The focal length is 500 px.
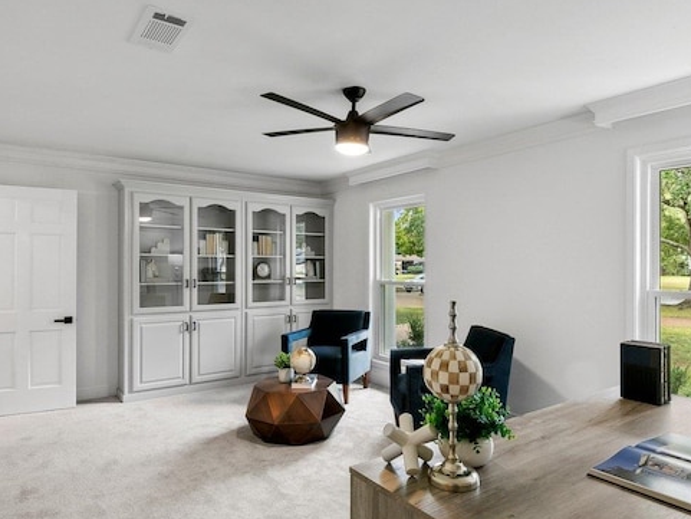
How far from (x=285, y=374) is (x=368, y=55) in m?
2.37

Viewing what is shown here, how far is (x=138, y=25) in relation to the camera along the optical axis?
2.24 m

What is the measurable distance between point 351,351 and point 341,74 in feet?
8.89

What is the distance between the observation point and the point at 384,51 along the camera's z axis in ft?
8.17

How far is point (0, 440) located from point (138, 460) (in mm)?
1236

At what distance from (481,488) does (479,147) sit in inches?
135

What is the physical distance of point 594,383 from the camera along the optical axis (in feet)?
11.3

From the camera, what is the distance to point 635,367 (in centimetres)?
214

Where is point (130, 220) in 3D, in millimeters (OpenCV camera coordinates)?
(-2099, -377, 4885)

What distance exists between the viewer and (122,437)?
12.4 ft

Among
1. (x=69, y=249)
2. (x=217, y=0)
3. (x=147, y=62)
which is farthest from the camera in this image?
(x=69, y=249)

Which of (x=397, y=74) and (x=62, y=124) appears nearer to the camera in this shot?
(x=397, y=74)

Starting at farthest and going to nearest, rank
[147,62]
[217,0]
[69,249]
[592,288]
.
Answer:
[69,249] > [592,288] > [147,62] > [217,0]

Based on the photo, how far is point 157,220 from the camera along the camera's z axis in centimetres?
510

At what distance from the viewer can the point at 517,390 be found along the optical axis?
3.97 meters

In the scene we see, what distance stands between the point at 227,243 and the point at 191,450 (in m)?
2.55

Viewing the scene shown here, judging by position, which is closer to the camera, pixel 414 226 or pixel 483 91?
pixel 483 91

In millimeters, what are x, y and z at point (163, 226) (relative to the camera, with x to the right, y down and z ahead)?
(-1873, -338, 5142)

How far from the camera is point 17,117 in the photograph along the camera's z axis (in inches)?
143

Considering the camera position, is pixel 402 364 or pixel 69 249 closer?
pixel 402 364

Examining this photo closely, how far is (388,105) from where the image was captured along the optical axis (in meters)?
2.65

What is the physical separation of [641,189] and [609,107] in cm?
58

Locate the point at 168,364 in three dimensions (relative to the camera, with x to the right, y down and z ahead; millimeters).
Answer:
(-1783, 1061, 5034)
